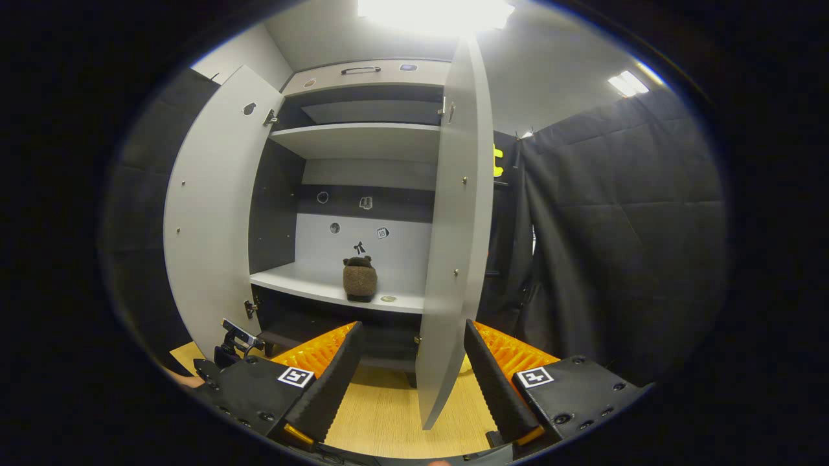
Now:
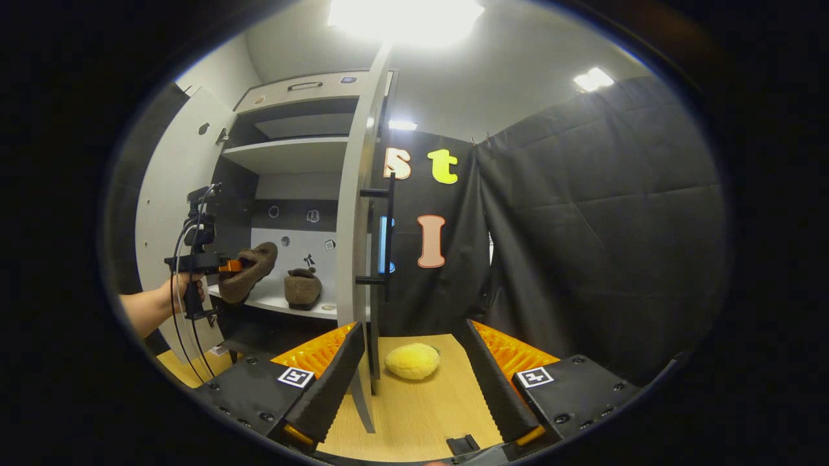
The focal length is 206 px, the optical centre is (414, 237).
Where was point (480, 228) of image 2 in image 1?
[524, 223]
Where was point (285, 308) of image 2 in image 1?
[341, 299]
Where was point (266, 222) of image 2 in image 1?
[314, 208]
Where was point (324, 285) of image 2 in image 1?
[379, 275]
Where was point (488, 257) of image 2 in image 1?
[530, 252]
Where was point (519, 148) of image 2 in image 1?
[566, 146]
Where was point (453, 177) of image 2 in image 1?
[499, 170]
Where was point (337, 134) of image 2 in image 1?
[394, 121]
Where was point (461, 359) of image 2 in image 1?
hidden
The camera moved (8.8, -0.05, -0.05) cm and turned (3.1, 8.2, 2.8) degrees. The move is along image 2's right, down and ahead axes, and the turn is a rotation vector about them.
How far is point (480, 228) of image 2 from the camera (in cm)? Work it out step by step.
Same point in image 1: (524, 223)
Lens distortion: too large to triangulate
Depth by eye ≈ 111.3 cm
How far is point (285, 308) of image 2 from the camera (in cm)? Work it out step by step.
Same point in image 1: (341, 299)
Lens distortion: too large to triangulate
Depth by eye ≈ 38.6 cm
